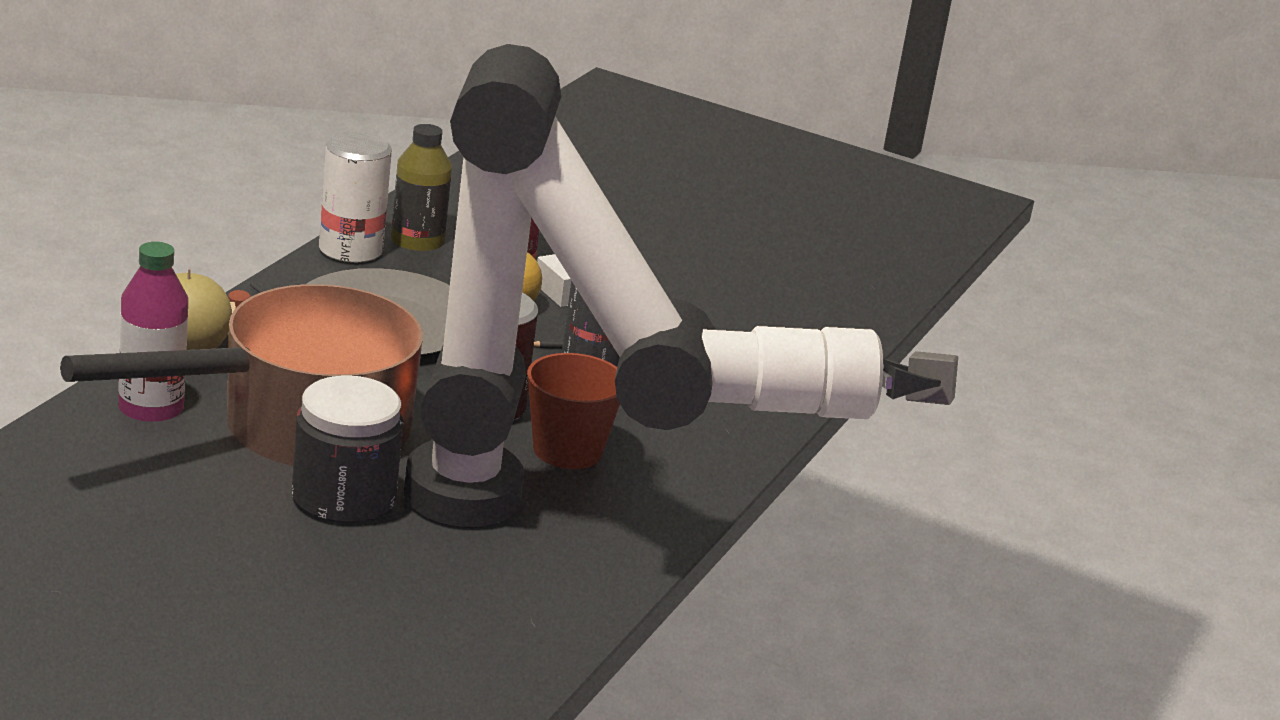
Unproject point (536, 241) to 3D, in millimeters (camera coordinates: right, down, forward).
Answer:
(-108, -123, 2432)

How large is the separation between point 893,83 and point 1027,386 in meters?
1.062

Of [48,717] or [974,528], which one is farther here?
[974,528]

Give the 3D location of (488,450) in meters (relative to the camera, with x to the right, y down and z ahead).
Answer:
(-0.126, 0.076, 1.953)

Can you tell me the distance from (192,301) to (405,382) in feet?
0.767

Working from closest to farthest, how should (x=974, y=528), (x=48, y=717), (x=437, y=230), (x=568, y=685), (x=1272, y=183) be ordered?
(x=48, y=717), (x=568, y=685), (x=437, y=230), (x=974, y=528), (x=1272, y=183)

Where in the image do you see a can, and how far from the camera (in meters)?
(355, 197), 2.353 meters

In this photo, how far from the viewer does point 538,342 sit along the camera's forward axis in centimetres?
228.2

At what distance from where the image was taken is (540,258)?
93.99 inches

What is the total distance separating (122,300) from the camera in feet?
6.668

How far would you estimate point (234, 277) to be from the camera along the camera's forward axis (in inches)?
167.09

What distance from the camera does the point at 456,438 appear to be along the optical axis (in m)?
1.950

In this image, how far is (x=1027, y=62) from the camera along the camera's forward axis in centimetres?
511.2

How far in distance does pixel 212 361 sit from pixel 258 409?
0.215 ft

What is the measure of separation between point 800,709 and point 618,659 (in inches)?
58.40

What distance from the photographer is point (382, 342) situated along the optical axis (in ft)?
7.041

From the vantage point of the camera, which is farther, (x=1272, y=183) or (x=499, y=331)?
(x=1272, y=183)

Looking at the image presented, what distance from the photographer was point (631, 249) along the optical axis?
1867 millimetres
